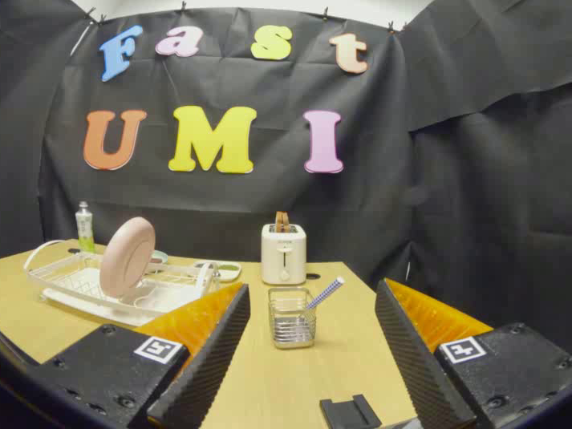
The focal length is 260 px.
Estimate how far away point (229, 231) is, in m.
0.967
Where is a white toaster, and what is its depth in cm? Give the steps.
Position in the image: (281, 244)
Edge pixels: (261, 254), (305, 254)
Apparent size = 305 - 261 = 44 px
Physical size ~ 11.5 cm
Depth = focal length * physical size / apparent size = 260 * 11.5 / 44 = 68.0 cm
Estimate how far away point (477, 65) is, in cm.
68.8
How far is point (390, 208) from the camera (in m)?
1.092
